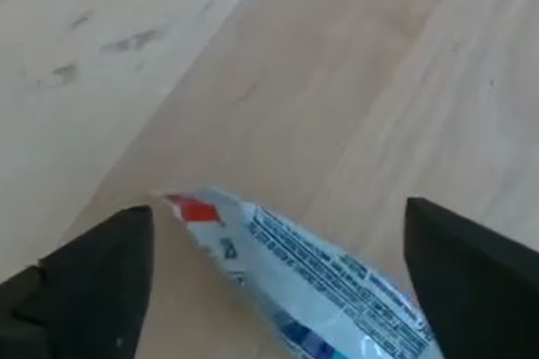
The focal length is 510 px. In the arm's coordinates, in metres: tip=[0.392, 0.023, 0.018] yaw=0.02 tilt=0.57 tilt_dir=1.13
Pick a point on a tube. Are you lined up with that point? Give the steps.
Tube: pixel (311, 294)
Spot straight below the gripper: (253, 216)
Error right in the image ~ 0.012 m
Error up in the image ~ -0.018 m
Image right, in the arm's axes = (cos(yaw), sin(yaw)) = (cos(0.02), sin(0.02)) = (1.000, 0.020)
Image up, in the arm's axes = (-sin(yaw), cos(yaw)) = (-0.020, 1.000)
Move = error right * image right + error up * image up = 0.012 * (1.000, 0.020) + (-0.018) * (-0.020, 1.000) = (0.012, -0.018) m
Target = tip + move = (0.392, 0.023) + (0.012, -0.018) = (0.404, 0.005) m
Length of the move = sqrt(0.012**2 + (-0.018)**2) = 0.022 m
Lined up (within 0.02 m)? 0.022 >= 0.02, so no
